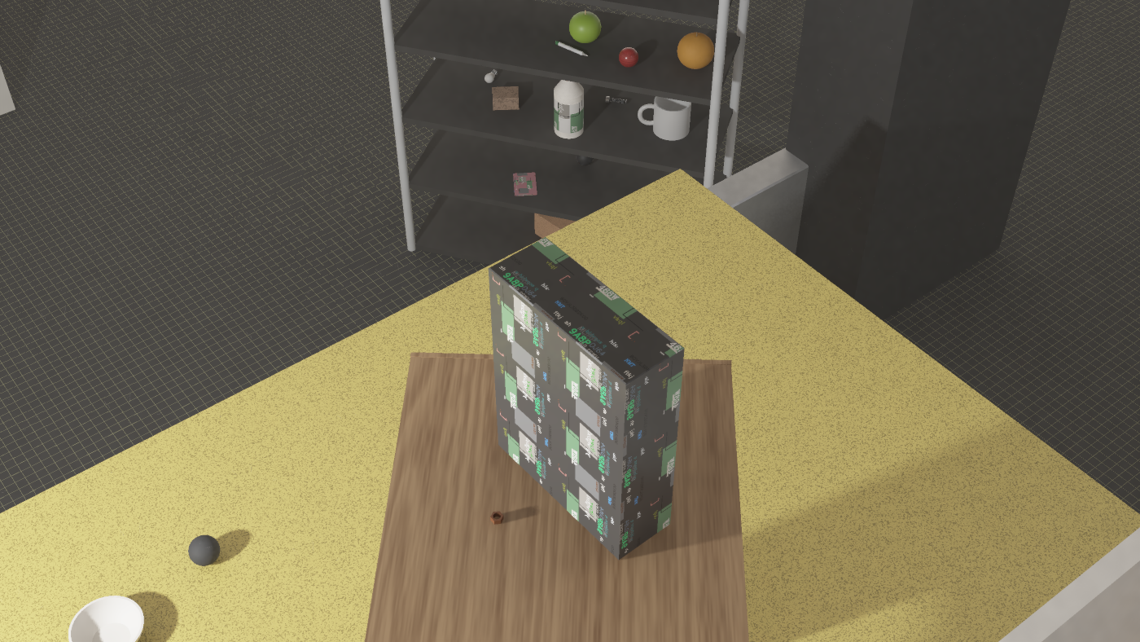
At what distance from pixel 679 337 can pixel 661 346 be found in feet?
3.541

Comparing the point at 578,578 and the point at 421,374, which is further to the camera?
the point at 421,374

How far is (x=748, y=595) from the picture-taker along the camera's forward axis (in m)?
1.764

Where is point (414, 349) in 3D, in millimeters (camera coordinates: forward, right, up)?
(2075, -232, -42)

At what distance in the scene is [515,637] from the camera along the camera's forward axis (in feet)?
3.571

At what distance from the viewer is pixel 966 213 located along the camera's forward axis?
327.2cm

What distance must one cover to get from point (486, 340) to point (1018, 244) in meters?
1.919

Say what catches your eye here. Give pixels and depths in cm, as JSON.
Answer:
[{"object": "ball", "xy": [203, 550], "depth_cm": 177.2}]

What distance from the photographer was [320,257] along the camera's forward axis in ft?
11.432

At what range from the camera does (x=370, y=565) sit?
5.900 feet

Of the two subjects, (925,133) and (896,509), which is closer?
(896,509)

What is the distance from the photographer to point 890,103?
9.136ft

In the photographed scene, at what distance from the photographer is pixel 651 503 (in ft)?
3.679

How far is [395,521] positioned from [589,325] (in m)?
0.268

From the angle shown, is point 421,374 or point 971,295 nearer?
point 421,374

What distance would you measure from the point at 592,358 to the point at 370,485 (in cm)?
94.5

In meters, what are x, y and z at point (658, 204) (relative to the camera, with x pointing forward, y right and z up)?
(2.312, 0.147, 0.193)

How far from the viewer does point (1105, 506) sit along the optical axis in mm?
1865
